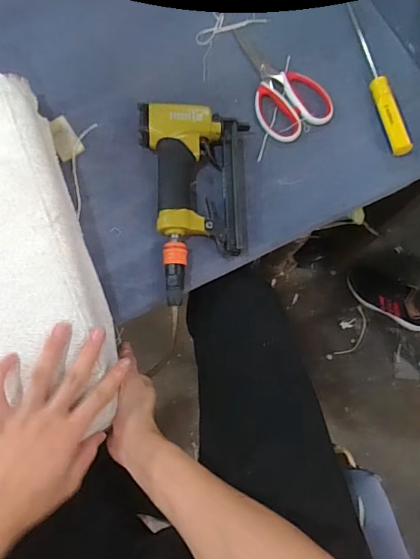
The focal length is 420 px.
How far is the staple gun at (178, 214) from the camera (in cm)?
52.9
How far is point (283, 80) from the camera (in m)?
0.585
